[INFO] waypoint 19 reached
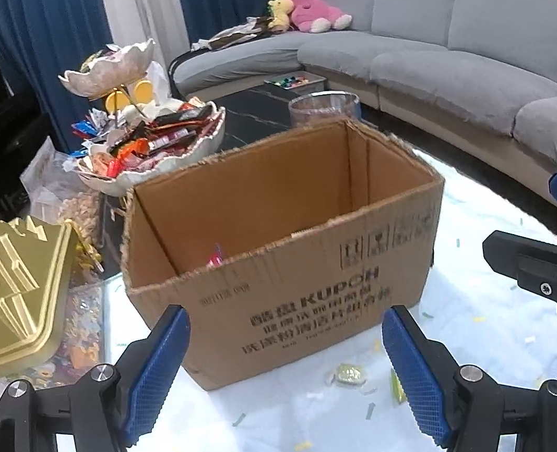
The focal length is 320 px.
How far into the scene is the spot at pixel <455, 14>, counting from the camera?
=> 121.7 cm
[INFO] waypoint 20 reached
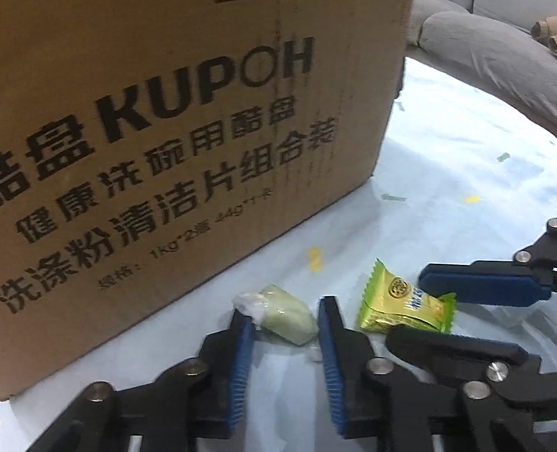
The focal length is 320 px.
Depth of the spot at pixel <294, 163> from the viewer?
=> 12.0 cm
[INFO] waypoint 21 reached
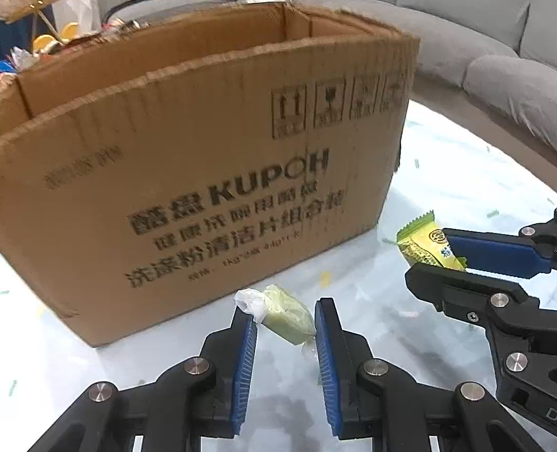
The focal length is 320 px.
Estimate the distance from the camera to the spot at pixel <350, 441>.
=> 14.2 cm
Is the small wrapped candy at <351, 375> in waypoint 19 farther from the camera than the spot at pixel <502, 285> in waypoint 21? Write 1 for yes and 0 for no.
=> 1
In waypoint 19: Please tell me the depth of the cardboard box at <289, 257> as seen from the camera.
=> 19.4 cm
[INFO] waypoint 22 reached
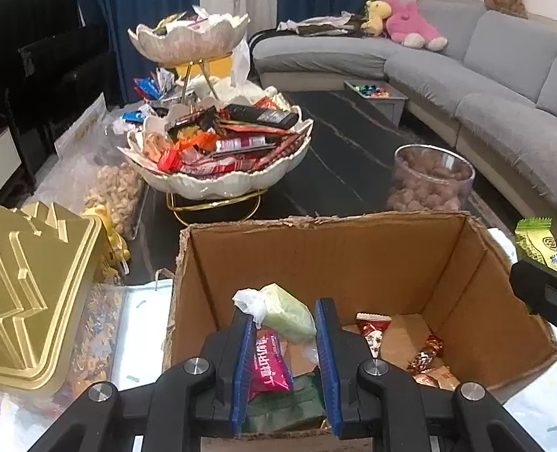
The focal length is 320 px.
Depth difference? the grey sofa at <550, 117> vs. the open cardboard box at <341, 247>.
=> 69.3 cm
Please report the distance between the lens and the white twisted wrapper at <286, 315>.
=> 10.9 cm
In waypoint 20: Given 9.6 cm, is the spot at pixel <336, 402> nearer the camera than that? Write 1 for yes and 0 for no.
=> 1
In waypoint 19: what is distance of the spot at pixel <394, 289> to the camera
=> 26.0 cm
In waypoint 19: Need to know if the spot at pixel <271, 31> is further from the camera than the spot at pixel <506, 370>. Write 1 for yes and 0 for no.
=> 1
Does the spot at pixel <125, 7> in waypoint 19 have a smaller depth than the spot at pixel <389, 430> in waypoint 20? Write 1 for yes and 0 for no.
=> 0
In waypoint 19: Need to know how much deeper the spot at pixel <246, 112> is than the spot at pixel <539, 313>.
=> 59.0 cm
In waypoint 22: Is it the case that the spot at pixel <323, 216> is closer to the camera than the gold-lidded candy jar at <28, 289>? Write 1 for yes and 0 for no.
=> 0
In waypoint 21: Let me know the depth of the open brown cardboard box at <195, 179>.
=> 13.3 cm
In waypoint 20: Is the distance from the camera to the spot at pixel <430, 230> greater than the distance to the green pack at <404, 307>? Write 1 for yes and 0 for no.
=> 1
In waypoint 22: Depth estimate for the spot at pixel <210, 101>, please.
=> 54.8 cm
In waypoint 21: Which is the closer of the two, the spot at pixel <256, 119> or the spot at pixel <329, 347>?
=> the spot at pixel <329, 347>
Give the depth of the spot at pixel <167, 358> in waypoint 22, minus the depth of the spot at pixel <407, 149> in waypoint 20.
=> -5.8 cm
